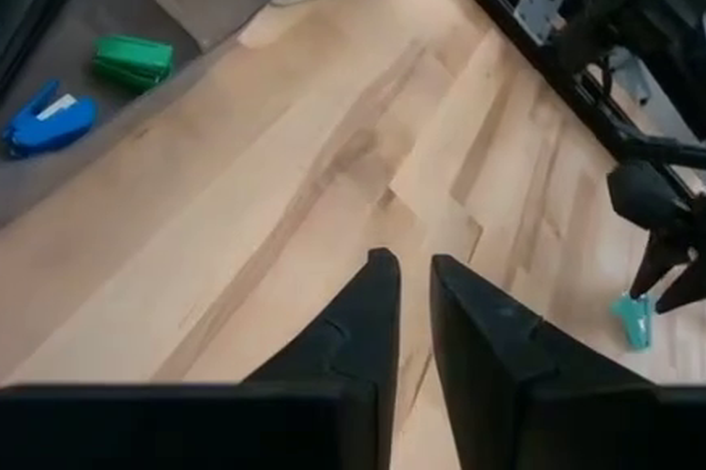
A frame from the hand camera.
[request] Based on the wrist camera, what up or down move of the end effector aligns it with the green remover at (133, 57)?
[reply] 0.9 inches up
[request] to reach the black stapler at (0, 2) the gripper should move how much each direction in its frame
[reply] 7.1 inches to the left; 2.1 inches up; 6.1 inches forward
[request] How far left or right should I steer the arm to line up with the blue remover at (49, 123)?
[reply] 6.5 inches to the left
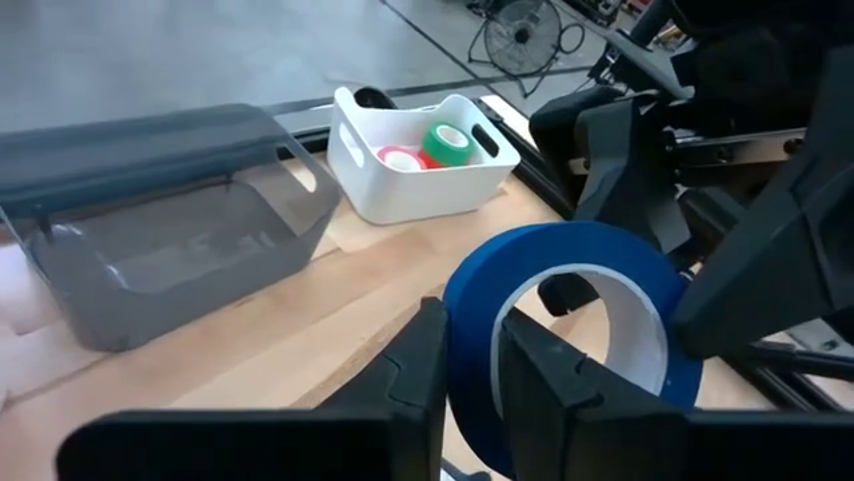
[request] How far left or right should I steer the arm to line up with the white bin at (402, 189)?
[reply] 1.7 inches to the left
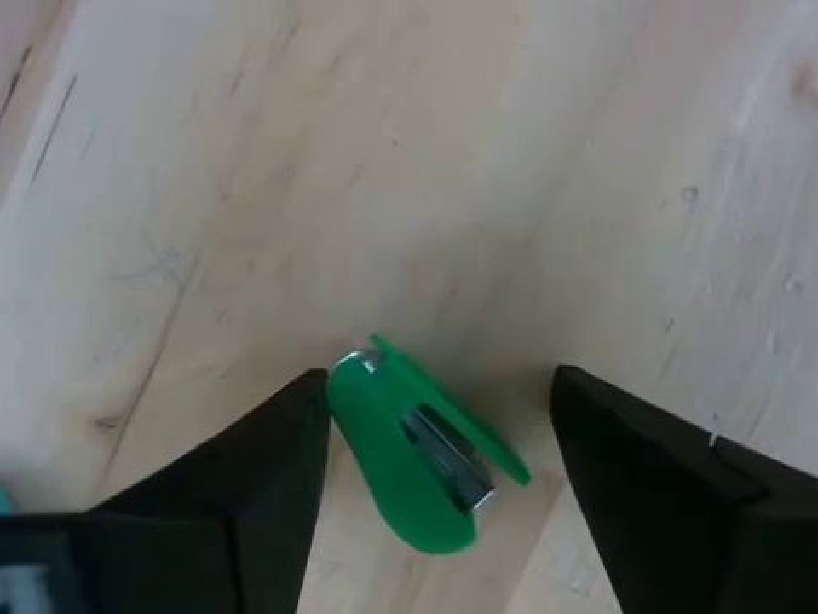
[request] How far left or right should I steer the arm to line up with the small green stapler remover at (420, 447)?
[reply] 0.3 inches to the left
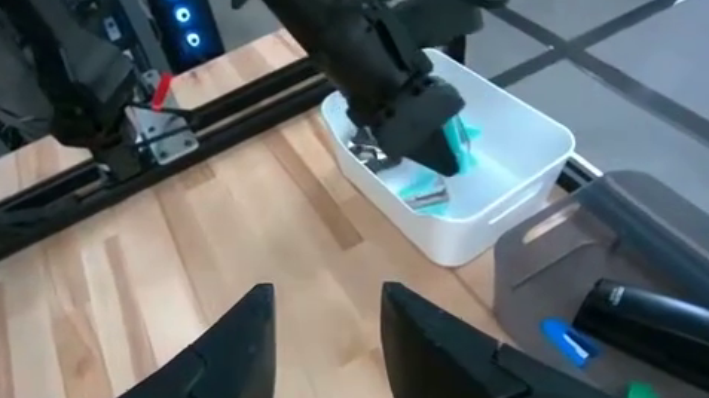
[request] How far left or right should I steer the arm to line up with the black stapler at (666, 327)?
[reply] 9.5 inches to the right
